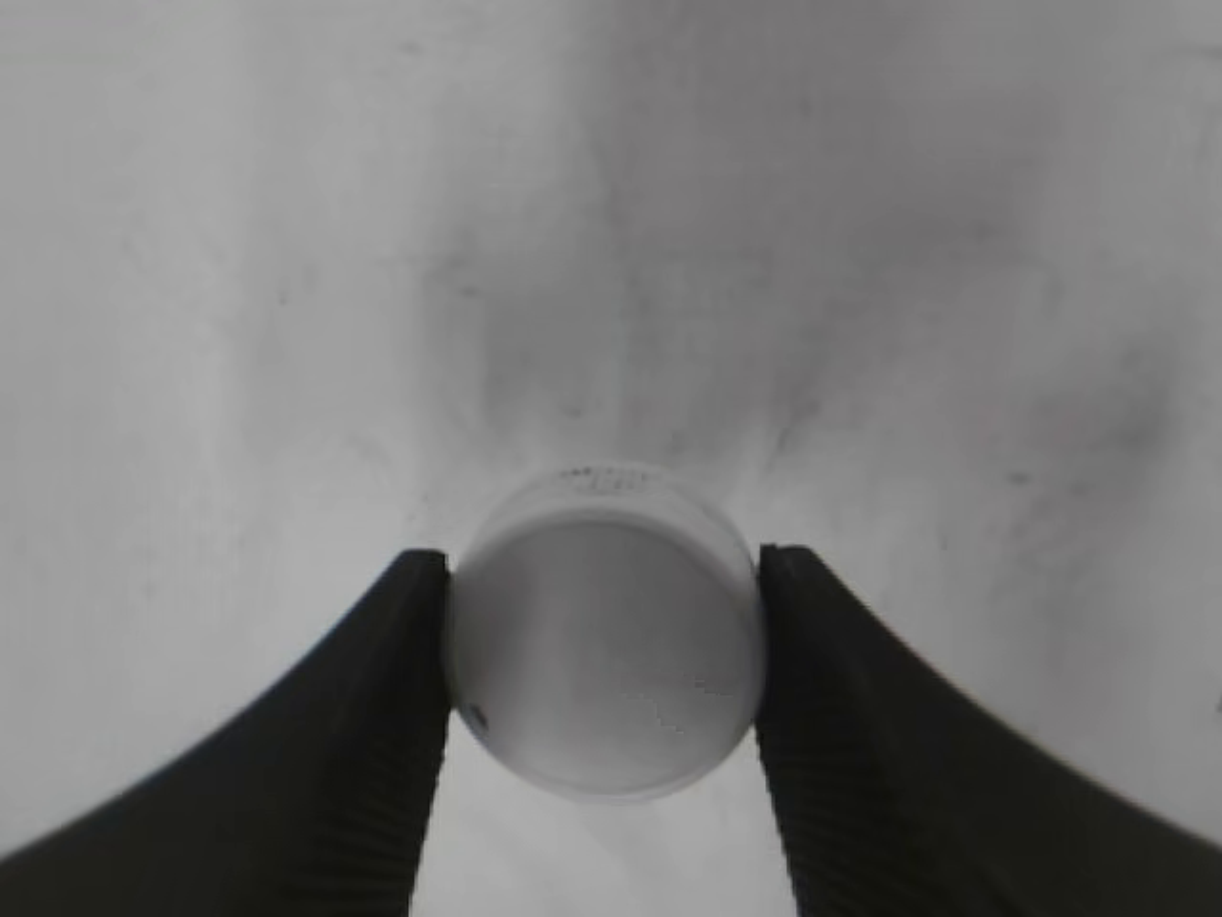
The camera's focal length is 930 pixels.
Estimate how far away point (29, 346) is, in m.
0.14
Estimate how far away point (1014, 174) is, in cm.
12.9
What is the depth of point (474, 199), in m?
0.13
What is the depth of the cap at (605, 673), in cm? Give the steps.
Actual span ≈ 4.2 cm
Opposite edges: (605, 465), (605, 799)
Apparent span = 799 − 465 = 334 px
Distance = focal length × actual span / apparent span = 930 × 4.2 / 334 = 11.7 cm
